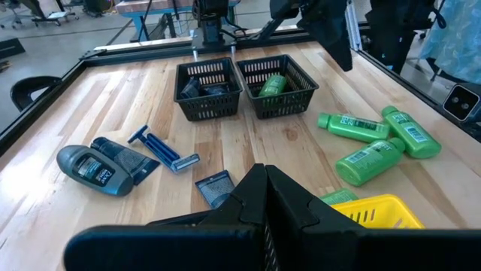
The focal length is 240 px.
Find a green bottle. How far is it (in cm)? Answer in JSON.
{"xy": [272, 84], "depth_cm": 45.9}
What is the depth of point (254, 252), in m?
0.035
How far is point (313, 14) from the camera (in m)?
0.265
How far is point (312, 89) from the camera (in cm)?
38.6
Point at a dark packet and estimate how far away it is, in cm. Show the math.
Position in the image: (214, 187)
Opposite edges: (204, 196), (231, 182)
Apparent span = √((231 − 204)² + (196 − 182)²) = 30 px
Actual span ≈ 3.7 cm
Depth = focal length × actual span / apparent span = 240 × 3.7 / 30 = 29.6 cm
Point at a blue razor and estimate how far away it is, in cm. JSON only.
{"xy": [161, 149], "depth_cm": 36.3}
